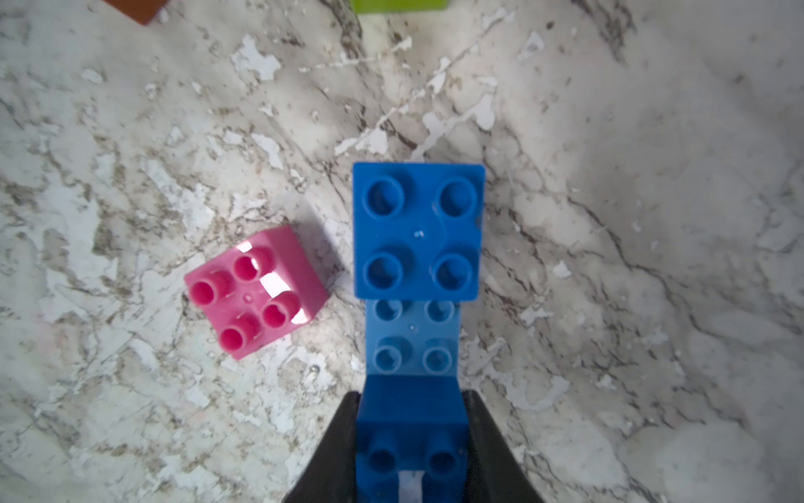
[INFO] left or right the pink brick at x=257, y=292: left
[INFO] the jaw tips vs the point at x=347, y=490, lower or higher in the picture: higher
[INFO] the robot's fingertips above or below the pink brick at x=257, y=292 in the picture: below
